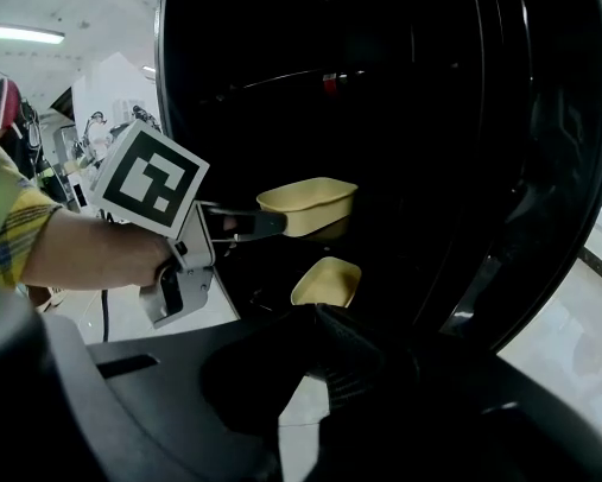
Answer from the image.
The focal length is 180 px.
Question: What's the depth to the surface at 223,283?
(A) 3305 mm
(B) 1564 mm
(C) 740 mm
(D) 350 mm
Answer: D

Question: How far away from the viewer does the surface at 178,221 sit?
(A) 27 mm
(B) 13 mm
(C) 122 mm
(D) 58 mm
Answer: C

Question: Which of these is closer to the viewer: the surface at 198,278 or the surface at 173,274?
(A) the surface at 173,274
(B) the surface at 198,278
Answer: A

